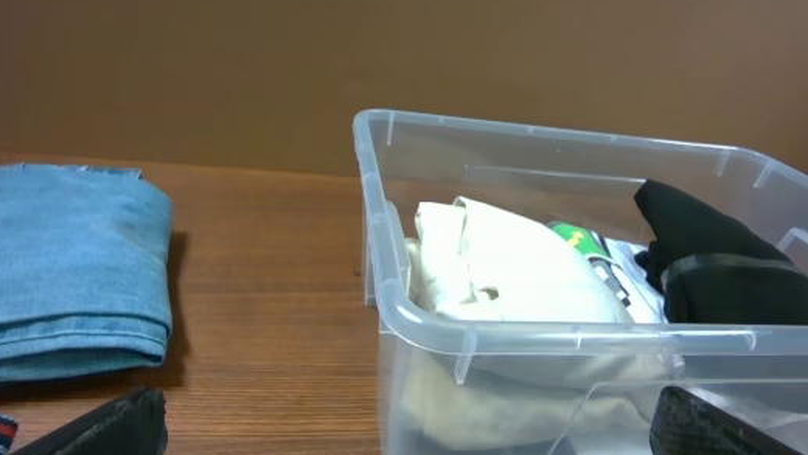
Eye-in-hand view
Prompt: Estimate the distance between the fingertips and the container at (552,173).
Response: 38.3 cm

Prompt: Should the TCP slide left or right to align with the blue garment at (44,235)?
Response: left

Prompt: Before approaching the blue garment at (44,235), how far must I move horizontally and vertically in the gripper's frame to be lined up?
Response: 25.1 cm to the left, 7.7 cm down

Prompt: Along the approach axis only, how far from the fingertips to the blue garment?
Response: 23.2 cm

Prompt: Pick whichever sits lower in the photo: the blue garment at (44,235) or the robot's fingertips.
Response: the robot's fingertips

